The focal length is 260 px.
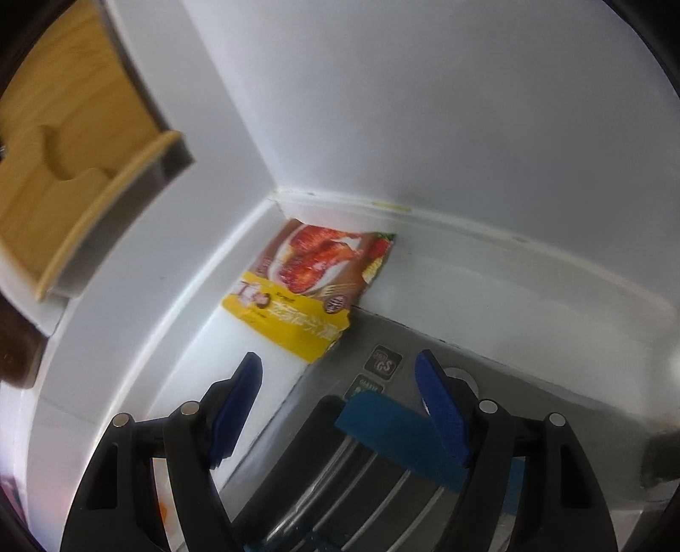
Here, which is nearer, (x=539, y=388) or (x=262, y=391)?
(x=539, y=388)

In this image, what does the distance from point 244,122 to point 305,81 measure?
9.7 cm

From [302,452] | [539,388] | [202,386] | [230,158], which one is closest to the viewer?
[539,388]

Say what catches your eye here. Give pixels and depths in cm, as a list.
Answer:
- counter (489, 298): 17.6 cm
- yellow chicken wrapper (314, 283): 22.4 cm

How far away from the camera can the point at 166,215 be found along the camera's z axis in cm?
19.6

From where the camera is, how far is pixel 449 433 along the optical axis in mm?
71

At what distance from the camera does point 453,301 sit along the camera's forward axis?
18.5 centimetres

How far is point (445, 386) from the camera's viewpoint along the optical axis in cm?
8.4

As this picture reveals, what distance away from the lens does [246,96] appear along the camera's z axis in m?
0.17

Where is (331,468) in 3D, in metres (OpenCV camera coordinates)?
(-0.005, 0.121, 0.146)

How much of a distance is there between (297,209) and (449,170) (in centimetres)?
16.7

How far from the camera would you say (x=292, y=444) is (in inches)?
6.38

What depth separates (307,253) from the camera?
0.812 feet

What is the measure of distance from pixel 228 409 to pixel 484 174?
0.18 metres

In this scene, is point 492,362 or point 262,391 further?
point 262,391

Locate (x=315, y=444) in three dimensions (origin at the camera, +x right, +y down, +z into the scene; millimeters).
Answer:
(-17, 109, 159)

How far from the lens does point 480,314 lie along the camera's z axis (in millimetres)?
172

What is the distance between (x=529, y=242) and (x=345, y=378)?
16.5 centimetres
